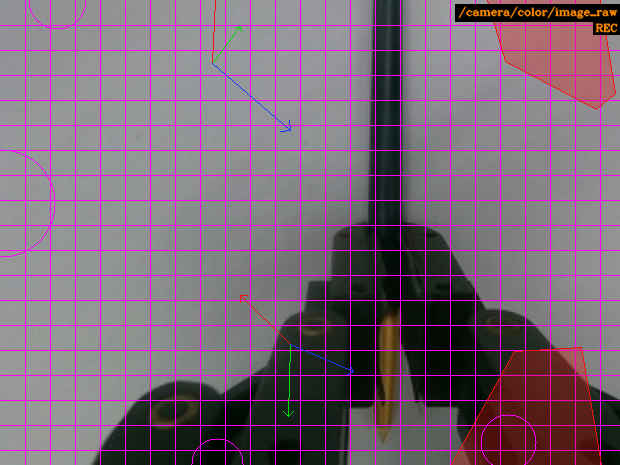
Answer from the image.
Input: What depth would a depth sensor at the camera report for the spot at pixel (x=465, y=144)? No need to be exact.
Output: About 4 in.
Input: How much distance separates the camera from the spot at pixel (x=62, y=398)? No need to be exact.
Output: About 5 in.
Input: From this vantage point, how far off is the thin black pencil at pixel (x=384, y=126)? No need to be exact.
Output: About 4 in.
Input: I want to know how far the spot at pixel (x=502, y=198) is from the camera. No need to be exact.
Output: About 4 in.
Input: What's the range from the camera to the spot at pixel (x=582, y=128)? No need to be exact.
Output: About 4 in.
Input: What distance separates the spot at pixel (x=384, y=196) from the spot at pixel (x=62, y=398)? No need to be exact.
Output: About 4 in.
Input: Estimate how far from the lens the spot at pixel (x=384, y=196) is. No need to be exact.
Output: About 4 in.
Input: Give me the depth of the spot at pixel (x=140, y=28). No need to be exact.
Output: About 4 in.
